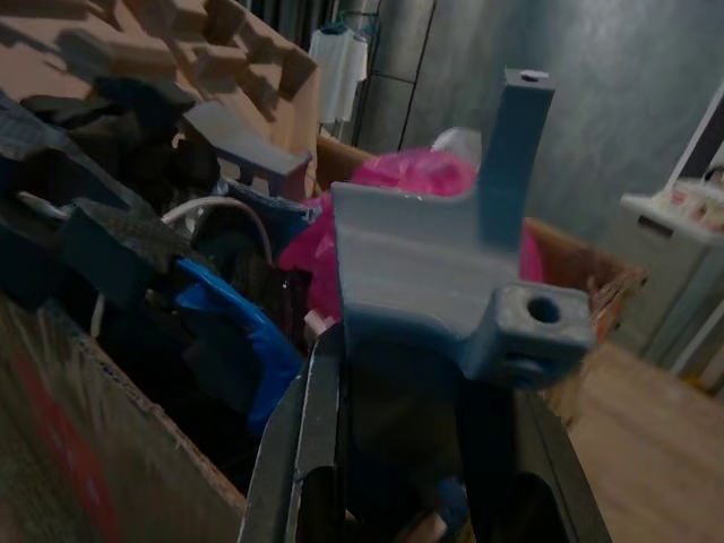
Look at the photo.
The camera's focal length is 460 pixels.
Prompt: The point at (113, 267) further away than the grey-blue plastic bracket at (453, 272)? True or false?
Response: true

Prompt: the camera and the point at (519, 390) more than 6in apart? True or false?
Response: false

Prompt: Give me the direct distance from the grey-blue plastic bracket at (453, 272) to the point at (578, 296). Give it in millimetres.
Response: ~22mm

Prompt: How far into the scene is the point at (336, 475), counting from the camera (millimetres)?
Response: ~67mm

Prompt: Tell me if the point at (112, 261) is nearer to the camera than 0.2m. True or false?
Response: true

